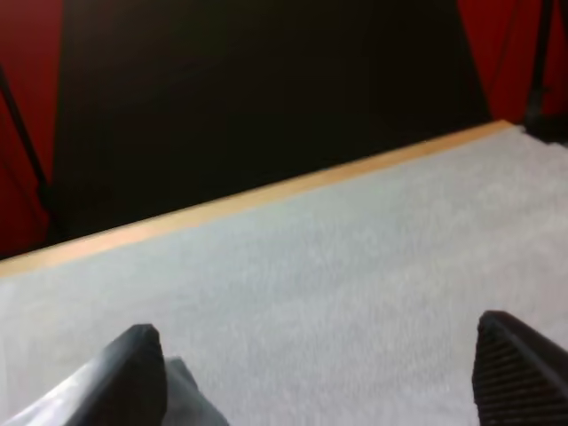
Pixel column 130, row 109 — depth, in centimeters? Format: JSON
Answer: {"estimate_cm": 127.9}
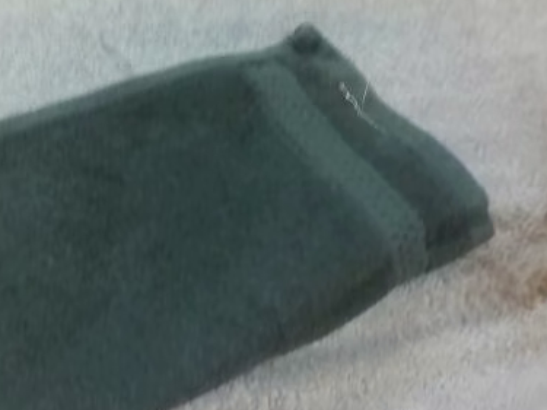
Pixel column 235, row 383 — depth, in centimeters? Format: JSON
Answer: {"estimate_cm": 36.2}
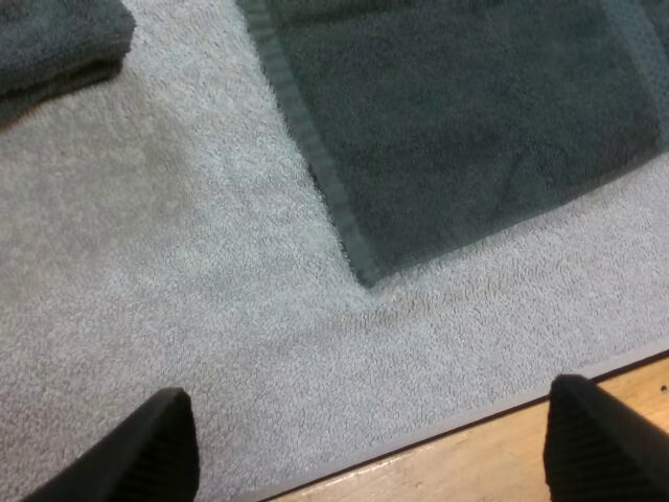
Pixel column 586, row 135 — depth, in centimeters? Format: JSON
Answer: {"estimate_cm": 36.3}
